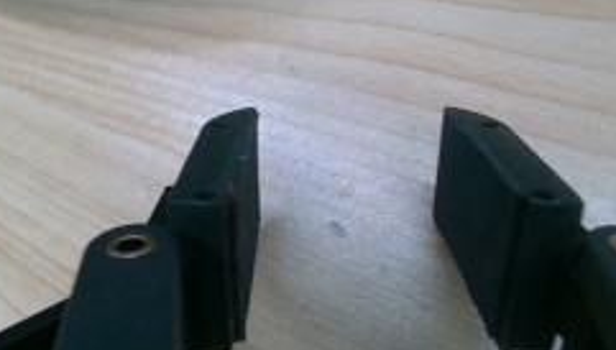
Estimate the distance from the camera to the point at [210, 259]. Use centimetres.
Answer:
7.2 cm, roughly.
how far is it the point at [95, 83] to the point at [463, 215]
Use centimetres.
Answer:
They're about 9.3 cm apart.
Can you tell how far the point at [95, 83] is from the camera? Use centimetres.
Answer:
The depth is 13.3 cm.
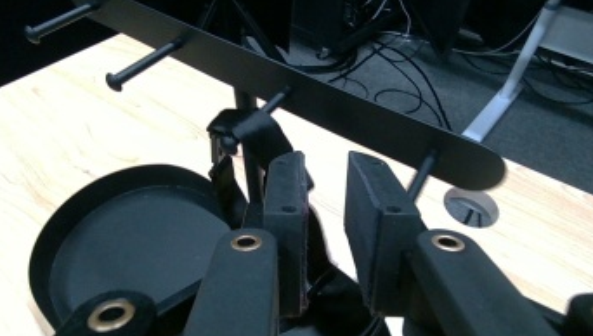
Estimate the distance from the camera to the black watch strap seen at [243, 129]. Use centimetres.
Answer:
14.6 cm, roughly.
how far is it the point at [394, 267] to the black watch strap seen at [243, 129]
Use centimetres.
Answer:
They're about 8.7 cm apart.
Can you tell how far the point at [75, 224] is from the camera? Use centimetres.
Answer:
The depth is 32.9 cm.
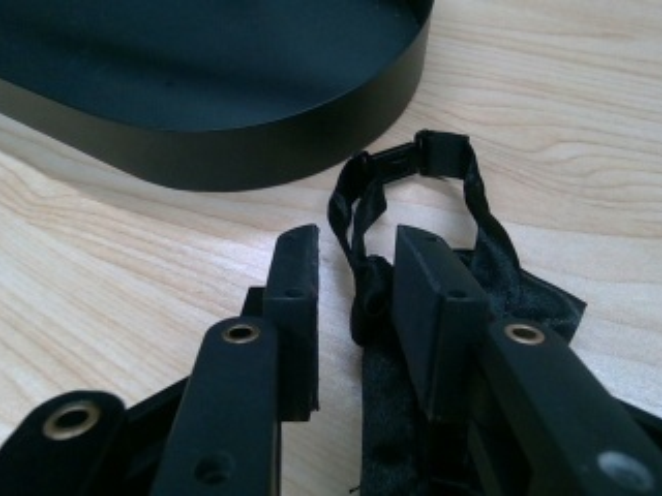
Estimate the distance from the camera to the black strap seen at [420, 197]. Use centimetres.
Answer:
15.2 cm, roughly.
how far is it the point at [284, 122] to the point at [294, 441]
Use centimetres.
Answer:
They're about 8.8 cm apart.
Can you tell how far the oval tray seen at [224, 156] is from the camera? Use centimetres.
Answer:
The depth is 13.9 cm.
